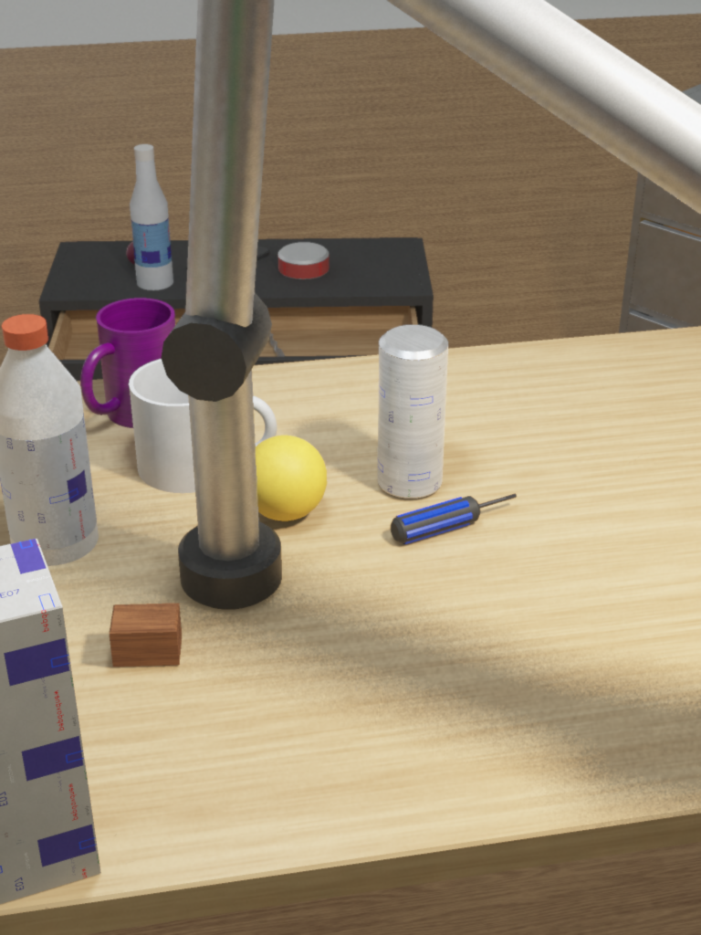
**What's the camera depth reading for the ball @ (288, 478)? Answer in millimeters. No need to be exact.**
1028 mm

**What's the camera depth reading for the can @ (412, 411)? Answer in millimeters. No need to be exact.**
1046 mm

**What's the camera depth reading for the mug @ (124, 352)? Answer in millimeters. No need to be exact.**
1148 mm

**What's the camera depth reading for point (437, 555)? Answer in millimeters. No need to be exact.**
1032 mm

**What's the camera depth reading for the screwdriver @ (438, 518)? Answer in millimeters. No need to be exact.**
1042 mm

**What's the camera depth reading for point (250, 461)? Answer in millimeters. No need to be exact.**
936 mm

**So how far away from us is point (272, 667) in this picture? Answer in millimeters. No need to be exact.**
925 mm

